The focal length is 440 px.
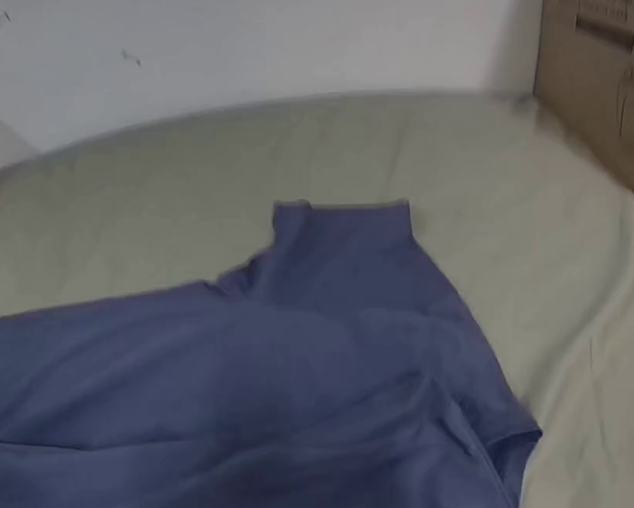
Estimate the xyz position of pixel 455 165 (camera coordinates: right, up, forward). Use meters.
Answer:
(0.194, 0.133, 0.612)

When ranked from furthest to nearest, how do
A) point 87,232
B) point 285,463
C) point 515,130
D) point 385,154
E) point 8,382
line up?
1. point 515,130
2. point 385,154
3. point 87,232
4. point 8,382
5. point 285,463

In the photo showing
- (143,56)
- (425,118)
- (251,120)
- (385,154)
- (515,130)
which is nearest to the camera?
(385,154)

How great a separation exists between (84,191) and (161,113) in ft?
1.252

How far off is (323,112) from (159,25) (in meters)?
0.457

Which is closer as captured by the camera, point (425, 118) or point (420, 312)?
point (420, 312)

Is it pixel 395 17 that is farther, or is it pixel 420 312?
pixel 395 17

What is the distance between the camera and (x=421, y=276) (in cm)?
40.8

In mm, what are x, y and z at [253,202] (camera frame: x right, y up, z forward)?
(-83, 68, 577)

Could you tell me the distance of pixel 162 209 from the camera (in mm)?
604

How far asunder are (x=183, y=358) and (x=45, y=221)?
18.87 inches

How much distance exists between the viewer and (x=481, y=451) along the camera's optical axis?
250 mm

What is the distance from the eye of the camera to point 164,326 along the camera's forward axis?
40.3 centimetres

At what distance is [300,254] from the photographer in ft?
1.446

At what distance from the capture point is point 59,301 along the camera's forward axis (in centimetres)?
46.8

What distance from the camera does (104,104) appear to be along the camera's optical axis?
1.017 metres

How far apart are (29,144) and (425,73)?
104.2cm

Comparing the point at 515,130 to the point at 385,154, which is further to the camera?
the point at 515,130

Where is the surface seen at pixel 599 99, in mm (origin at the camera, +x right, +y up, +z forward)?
(463, 291, 631)

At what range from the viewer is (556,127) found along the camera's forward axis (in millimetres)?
744

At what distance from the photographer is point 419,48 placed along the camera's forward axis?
3.054 ft

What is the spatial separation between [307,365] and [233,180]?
0.379 m

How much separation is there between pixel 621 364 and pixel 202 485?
34.0 cm
